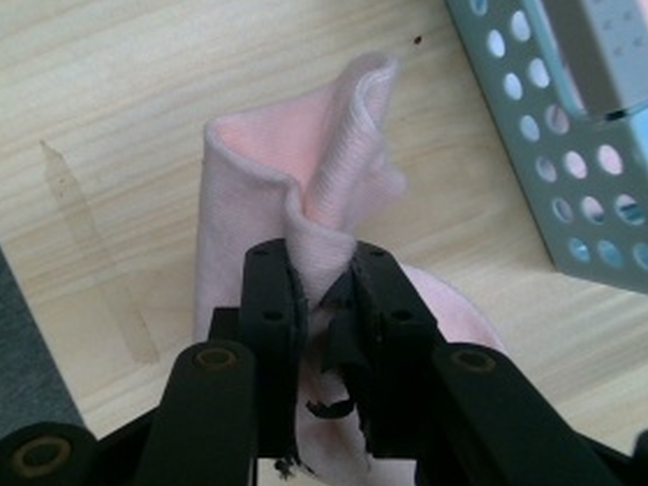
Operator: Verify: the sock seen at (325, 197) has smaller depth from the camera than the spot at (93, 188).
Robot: yes
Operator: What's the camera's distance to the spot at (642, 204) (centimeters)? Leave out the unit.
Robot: 14
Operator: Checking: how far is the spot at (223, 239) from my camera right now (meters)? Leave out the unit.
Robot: 0.13
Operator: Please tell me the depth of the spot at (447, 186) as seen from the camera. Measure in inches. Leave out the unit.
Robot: 8
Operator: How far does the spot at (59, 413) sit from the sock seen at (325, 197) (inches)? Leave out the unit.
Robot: 34
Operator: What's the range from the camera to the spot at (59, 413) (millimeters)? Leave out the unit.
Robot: 781
